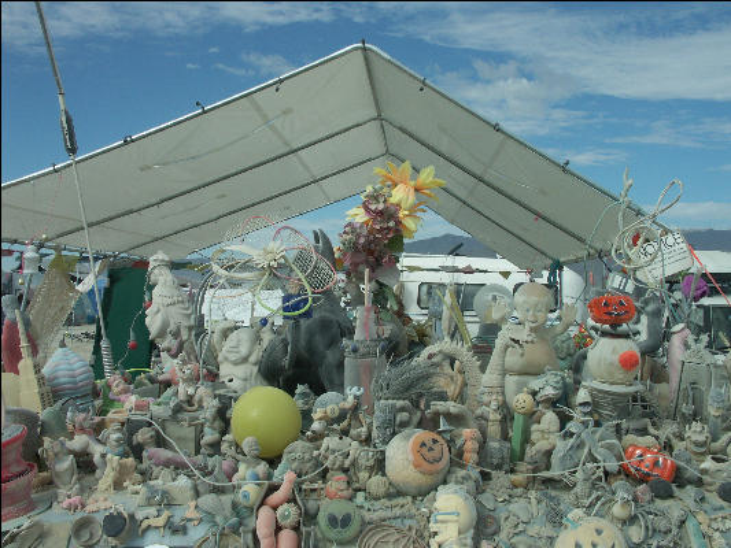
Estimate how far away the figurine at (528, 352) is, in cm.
158.0
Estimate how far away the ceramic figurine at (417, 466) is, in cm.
126.0
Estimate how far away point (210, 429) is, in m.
1.39
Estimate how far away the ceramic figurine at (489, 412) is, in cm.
142.0
